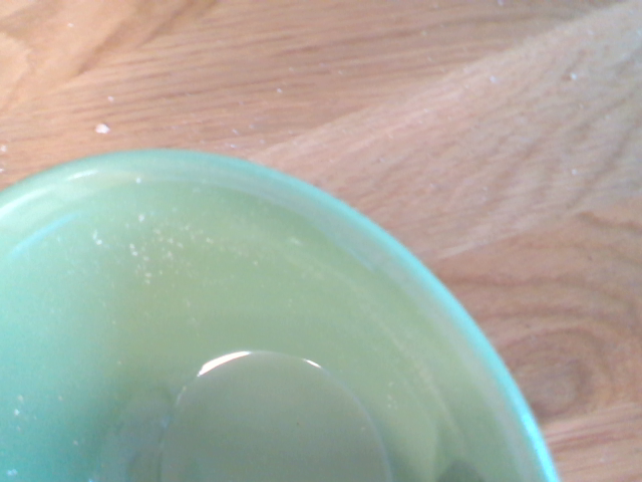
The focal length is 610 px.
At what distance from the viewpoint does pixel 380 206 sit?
17.1 centimetres

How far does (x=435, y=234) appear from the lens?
16.7 cm

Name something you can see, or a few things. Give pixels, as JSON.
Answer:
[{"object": "green bowl", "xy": [222, 342]}]
